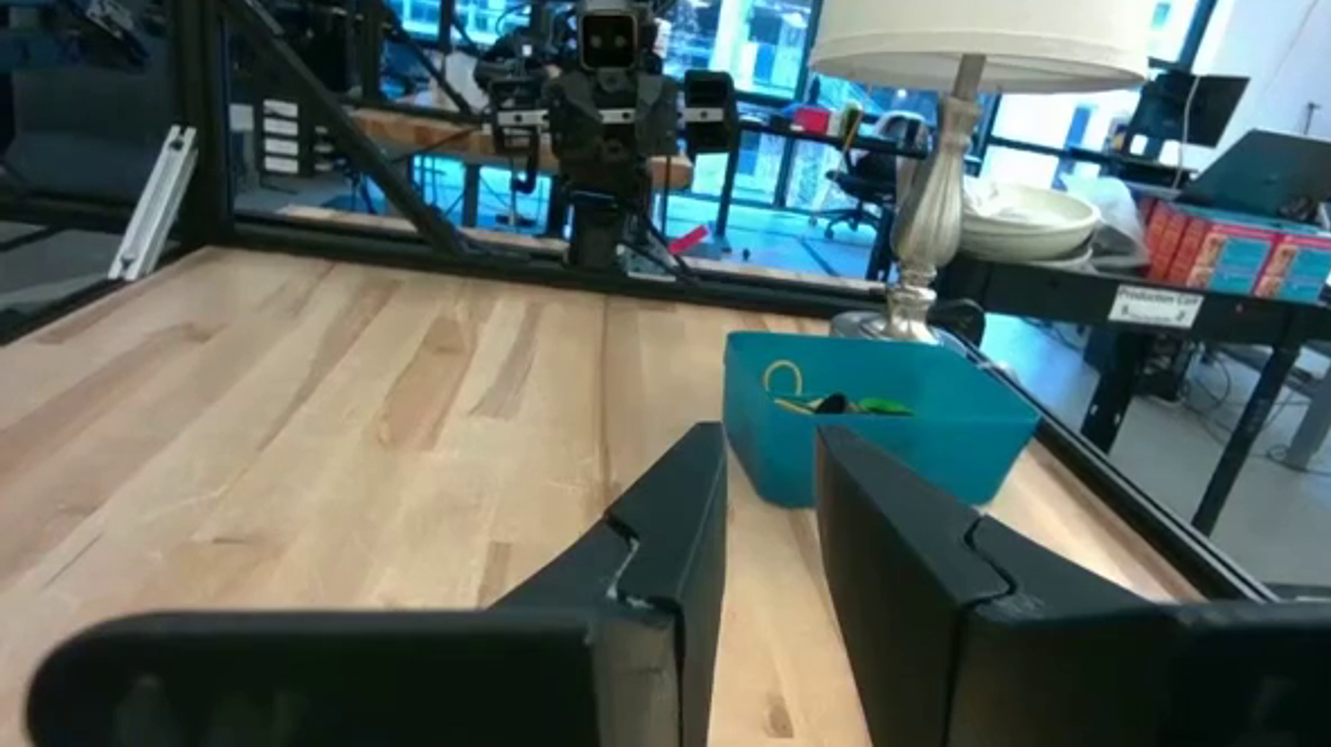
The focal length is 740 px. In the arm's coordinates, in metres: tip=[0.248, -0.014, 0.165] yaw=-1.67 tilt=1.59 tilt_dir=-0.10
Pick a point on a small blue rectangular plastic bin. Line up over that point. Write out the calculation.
Small blue rectangular plastic bin: at (958, 442)
Going straight down, the gripper lands: below the image
Gap right in the image ≈ 0.156 m
Gap up in the image ≈ 0.299 m
Image right, in the arm's axes = (cos(yaw), sin(yaw)) = (cos(-1.67), sin(-1.67)) = (-0.099, -0.995)
Image up, in the arm's axes = (-sin(yaw), cos(yaw)) = (0.995, -0.099)
Move = gap right × image right + gap up × image up = 0.156 × (-0.099, -0.995) + 0.299 × (0.995, -0.099) = (0.282, -0.185) m
Goal = tip + move = (0.248, -0.014) + (0.282, -0.185) = (0.530, -0.199) m
Length of the move = √(0.282² + (-0.185)²) = 0.337 m
Lined up already (within 0.02 m)? 0.337 ≥ 0.02, so no
